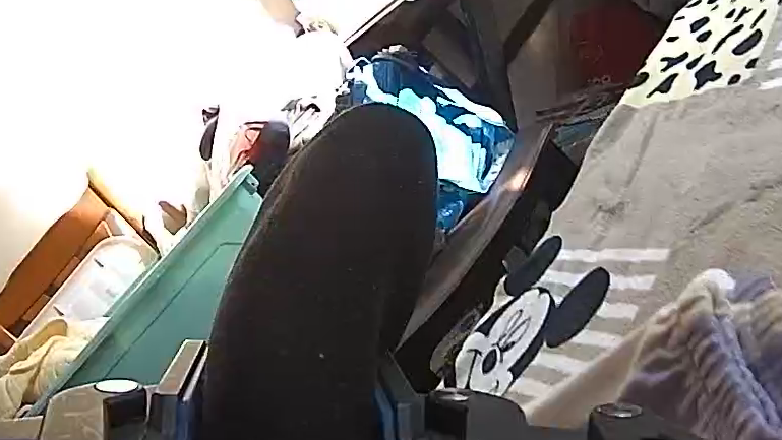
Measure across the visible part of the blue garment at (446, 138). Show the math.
Physical size ≈ 26.1 cm
Edge pixels: (387, 52), (484, 193)
Size in the image = sqrt((484 - 387)^2 + (193 - 52)^2) = 171 px
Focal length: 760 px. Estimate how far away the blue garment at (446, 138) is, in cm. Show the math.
Distance from the camera = focal length * physical size / size in the image = 760 * 26.1 / 171 = 116.0 cm
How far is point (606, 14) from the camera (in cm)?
160.8
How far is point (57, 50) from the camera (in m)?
1.457
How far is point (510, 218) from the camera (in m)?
1.062
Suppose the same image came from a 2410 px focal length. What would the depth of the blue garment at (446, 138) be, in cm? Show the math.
Distance from the camera = focal length * physical size / size in the image = 2410 * 26.1 / 171 = 367.8 cm
